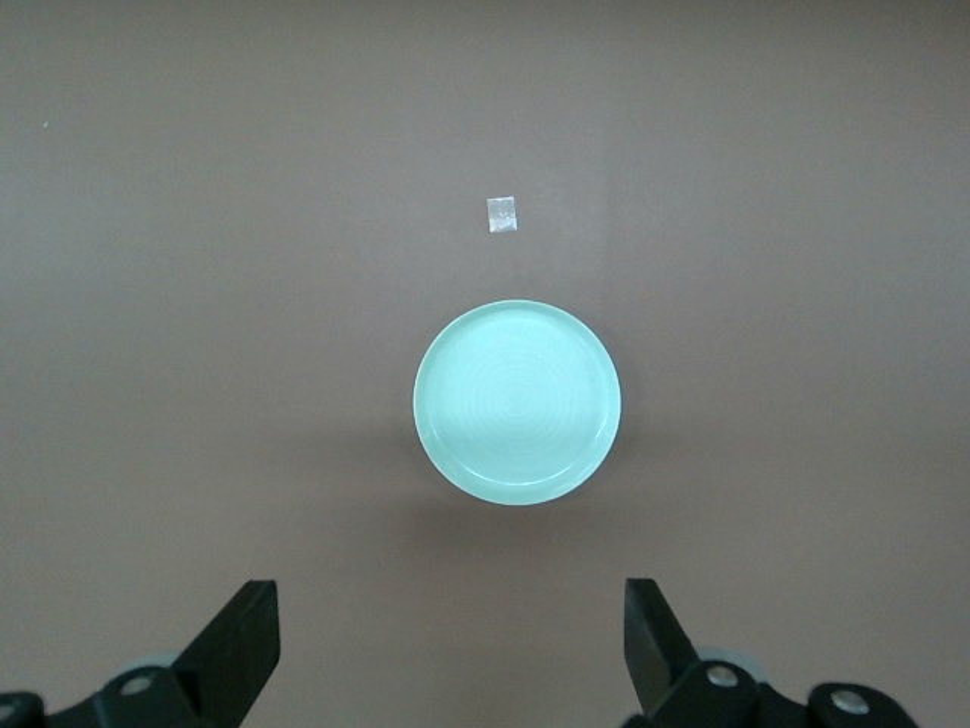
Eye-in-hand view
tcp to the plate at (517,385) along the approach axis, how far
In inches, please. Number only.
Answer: 14.6
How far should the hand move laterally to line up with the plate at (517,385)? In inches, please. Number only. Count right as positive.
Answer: 1.4
